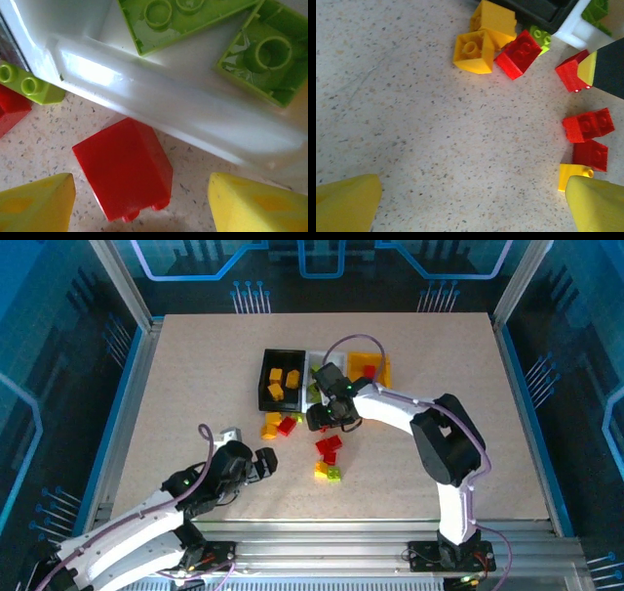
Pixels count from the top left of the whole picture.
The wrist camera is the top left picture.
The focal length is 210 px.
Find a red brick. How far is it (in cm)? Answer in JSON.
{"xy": [123, 168], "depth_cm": 9.1}
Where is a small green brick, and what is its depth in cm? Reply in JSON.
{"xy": [30, 84], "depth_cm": 10.8}
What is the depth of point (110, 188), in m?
0.09
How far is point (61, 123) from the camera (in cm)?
12.9
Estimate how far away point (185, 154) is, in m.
0.12
